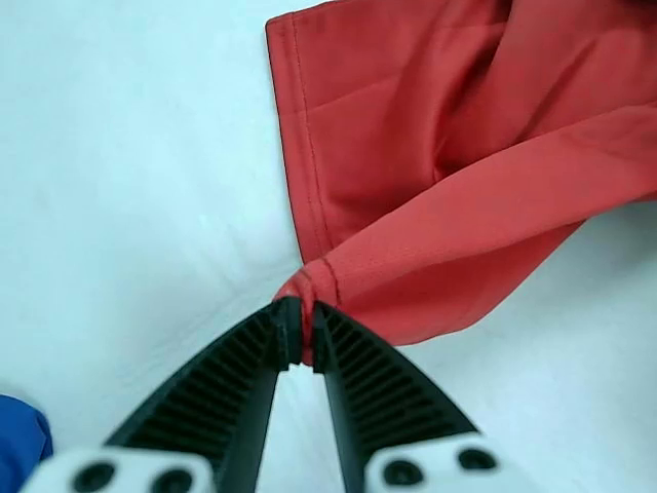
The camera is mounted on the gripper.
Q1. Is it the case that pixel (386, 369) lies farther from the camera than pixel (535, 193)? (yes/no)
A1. no

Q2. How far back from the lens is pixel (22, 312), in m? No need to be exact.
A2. The depth is 0.34 m.

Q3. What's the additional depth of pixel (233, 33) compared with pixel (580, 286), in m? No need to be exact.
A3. I'd say 0.07 m.

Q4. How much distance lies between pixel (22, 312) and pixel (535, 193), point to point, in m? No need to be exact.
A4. About 0.35 m, straight-line.

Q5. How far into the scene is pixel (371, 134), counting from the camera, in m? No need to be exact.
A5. Somewhere near 0.26 m.

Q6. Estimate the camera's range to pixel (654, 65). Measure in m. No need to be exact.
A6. That's 0.22 m.

